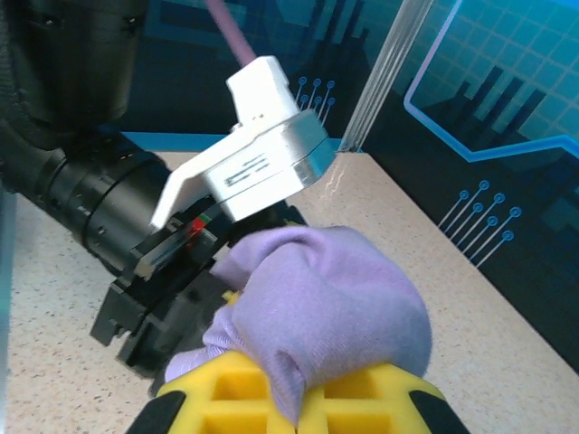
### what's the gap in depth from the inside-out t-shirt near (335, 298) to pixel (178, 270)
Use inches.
About 3.6 inches further away.

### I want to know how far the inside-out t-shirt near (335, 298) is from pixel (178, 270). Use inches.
Estimated: 4.3 inches.

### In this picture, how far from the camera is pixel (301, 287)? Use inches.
Roughly 3.0 inches from the viewpoint.

